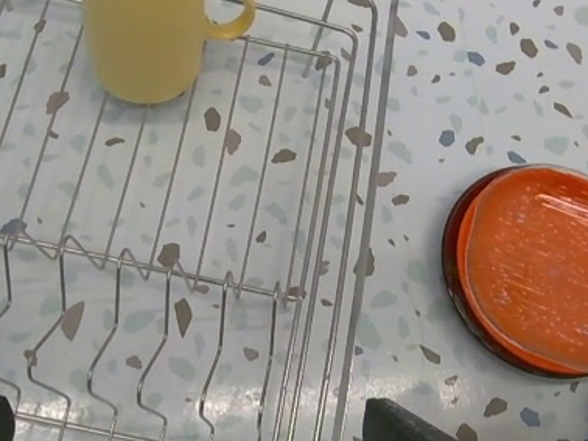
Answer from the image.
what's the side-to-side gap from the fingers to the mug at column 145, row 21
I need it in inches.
Left 1.3 in.
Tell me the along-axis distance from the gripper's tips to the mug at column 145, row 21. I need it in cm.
28.2 cm.
